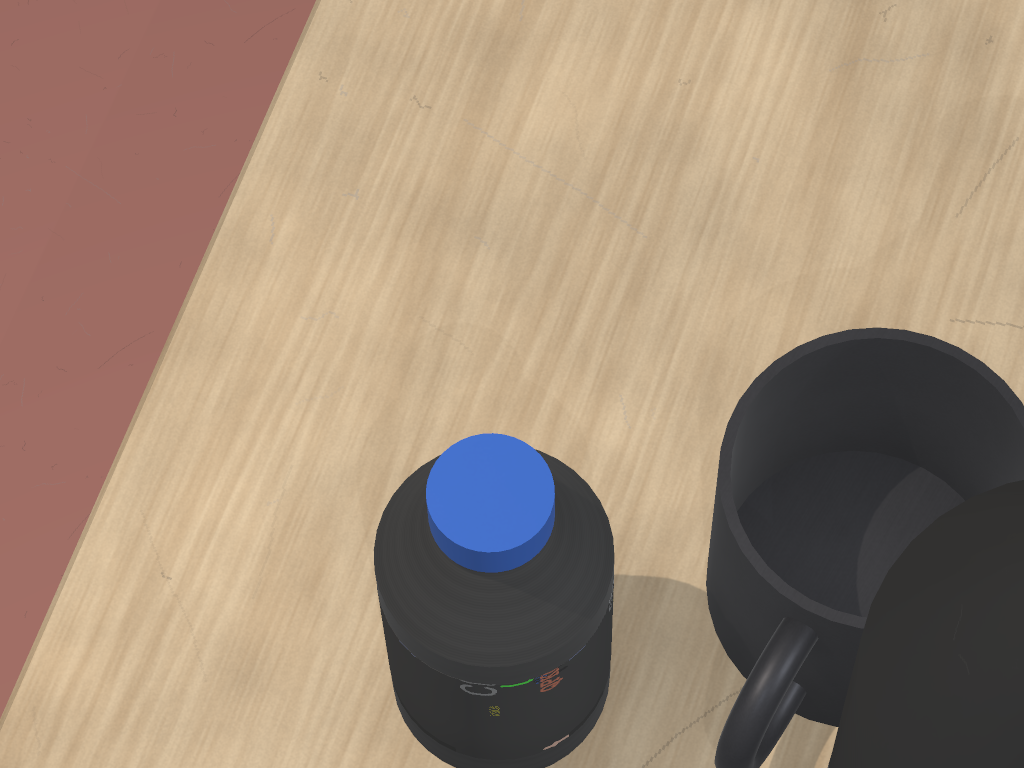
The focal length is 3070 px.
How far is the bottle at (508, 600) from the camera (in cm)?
75.1
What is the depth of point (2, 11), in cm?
174.3
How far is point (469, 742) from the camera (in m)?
0.79
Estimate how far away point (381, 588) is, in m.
0.74
